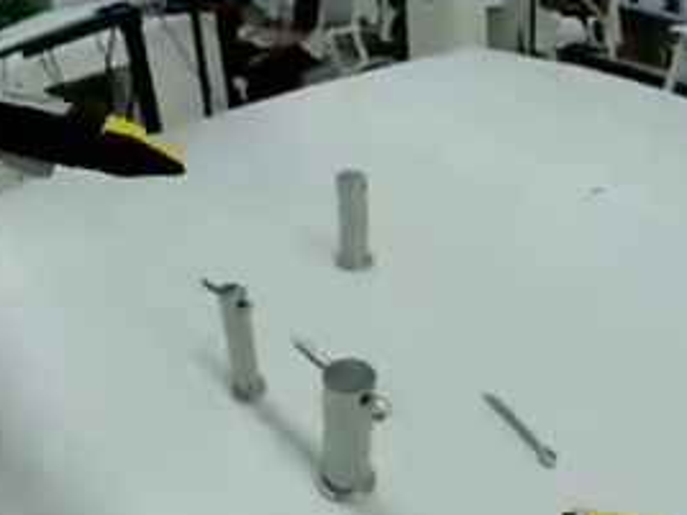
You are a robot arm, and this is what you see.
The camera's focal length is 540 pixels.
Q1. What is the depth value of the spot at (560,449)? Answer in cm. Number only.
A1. 23.2

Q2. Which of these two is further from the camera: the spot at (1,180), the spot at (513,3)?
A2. spot at (513,3)

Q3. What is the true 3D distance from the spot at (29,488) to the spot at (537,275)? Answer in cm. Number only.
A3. 33.0

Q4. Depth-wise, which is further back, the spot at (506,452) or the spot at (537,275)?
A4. spot at (537,275)

